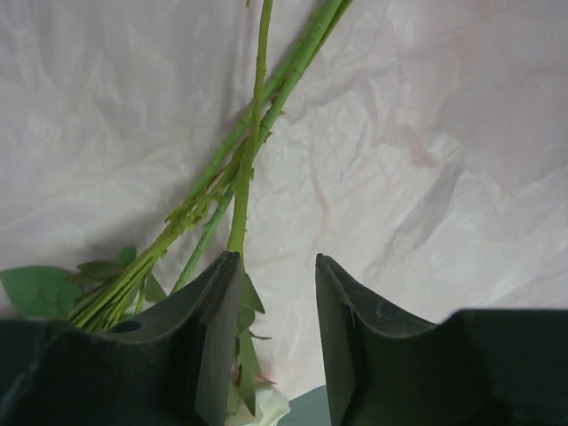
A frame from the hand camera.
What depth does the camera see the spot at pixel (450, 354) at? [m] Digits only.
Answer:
0.04
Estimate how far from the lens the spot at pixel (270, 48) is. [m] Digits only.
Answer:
0.17
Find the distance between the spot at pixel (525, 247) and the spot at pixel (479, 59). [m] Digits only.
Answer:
0.14
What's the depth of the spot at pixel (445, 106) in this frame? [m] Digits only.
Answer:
0.21
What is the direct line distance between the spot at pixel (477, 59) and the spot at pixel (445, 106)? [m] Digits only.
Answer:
0.03
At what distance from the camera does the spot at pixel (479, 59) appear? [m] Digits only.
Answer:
0.20
